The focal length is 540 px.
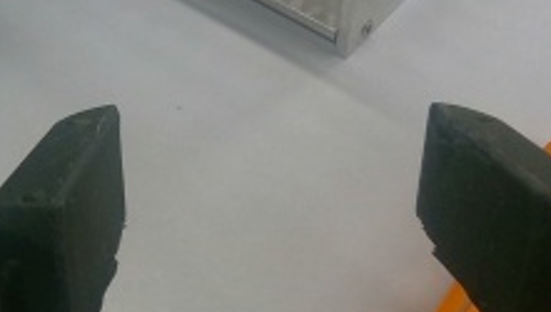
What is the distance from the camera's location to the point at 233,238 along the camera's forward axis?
0.198 m

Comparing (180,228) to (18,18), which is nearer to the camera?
(180,228)

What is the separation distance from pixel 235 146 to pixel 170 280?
0.202 feet

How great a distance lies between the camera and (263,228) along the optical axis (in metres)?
0.201

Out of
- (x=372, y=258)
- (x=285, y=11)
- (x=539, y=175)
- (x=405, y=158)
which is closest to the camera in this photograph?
(x=539, y=175)

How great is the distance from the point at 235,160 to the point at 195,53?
0.065 meters

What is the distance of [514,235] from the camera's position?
0.263 feet

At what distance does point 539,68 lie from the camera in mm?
245

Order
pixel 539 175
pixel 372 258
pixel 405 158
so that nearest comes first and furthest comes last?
pixel 539 175 → pixel 372 258 → pixel 405 158

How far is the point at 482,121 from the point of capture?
0.096 metres

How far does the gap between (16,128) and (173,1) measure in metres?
0.102

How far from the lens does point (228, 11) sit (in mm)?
269

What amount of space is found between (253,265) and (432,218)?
0.332 ft

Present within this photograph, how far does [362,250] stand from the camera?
0.643 feet

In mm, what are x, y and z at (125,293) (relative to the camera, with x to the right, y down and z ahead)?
(-53, 48, 186)

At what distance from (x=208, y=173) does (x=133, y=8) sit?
0.110m

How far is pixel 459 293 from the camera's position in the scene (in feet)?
0.454

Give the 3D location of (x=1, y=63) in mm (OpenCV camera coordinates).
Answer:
(-132, -44, 249)

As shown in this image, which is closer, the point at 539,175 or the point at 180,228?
the point at 539,175

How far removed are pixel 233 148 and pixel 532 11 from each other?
0.527 feet

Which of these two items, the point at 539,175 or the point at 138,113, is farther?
the point at 138,113

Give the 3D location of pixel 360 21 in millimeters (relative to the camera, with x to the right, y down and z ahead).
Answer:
(36, -59, 239)

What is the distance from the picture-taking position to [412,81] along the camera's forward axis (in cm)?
24.1
